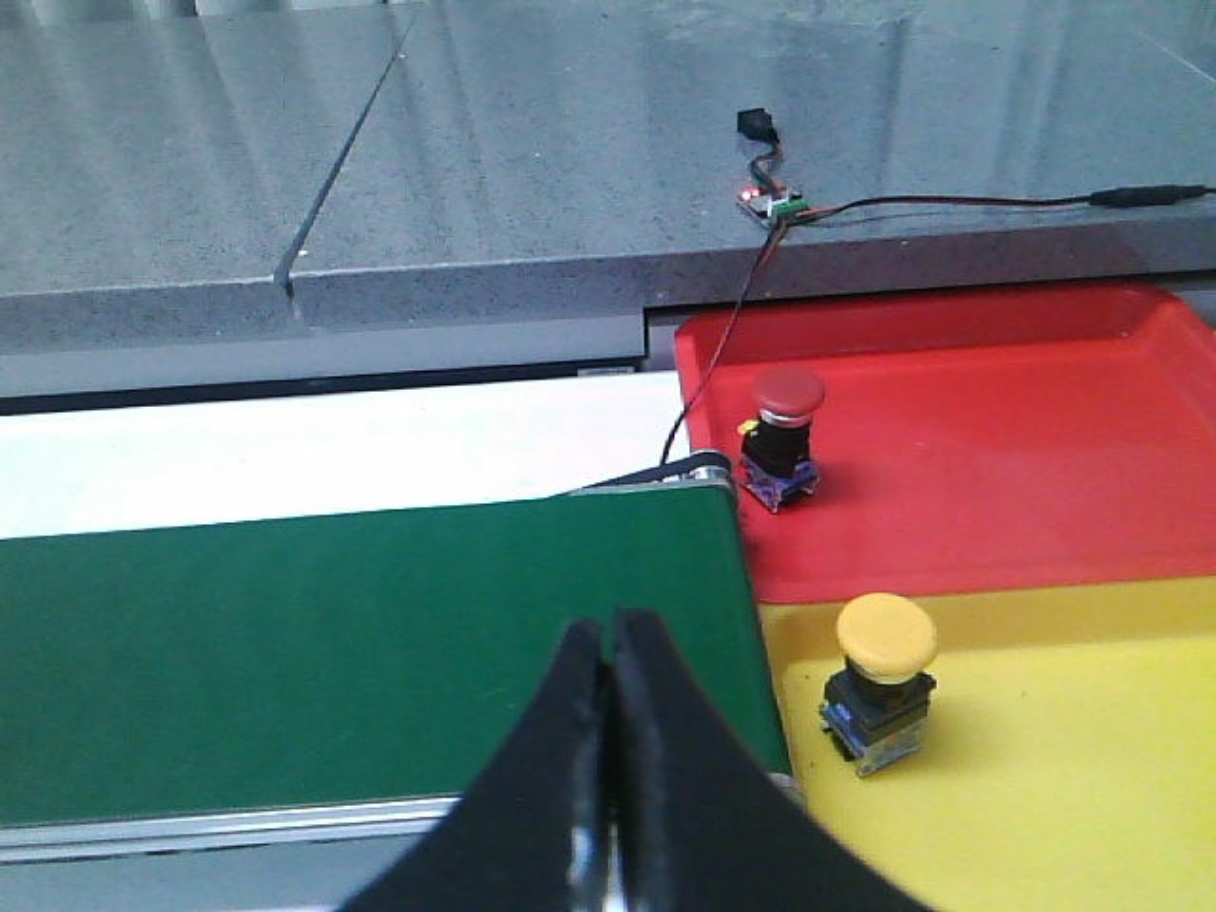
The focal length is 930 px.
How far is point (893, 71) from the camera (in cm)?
79.1
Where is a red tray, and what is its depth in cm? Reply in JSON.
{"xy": [1015, 437], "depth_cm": 55.4}
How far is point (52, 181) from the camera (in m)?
0.712
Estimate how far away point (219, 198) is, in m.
0.670
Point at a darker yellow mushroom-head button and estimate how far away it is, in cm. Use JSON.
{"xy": [884, 631], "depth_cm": 36.1}
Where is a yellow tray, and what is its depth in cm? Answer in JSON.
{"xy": [1057, 789], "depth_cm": 38.4}
